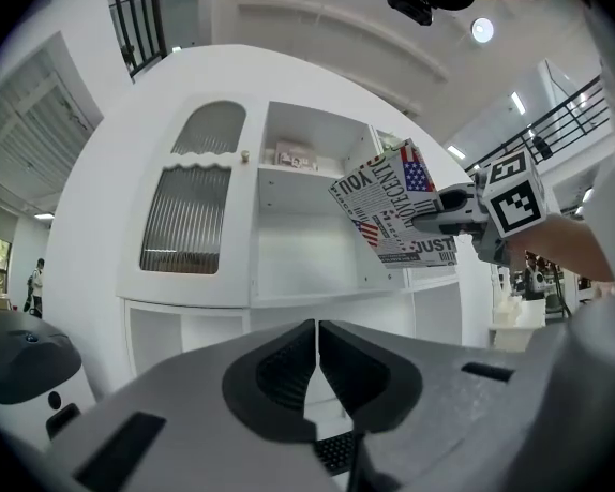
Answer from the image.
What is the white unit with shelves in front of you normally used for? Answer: It is normally used for storing or displaying things.
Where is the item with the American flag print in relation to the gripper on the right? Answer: It is held in the jaws of the gripper on the right.
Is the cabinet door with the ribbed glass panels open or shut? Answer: Shut
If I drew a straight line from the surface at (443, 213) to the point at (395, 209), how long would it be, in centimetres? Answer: 7.8 cm.
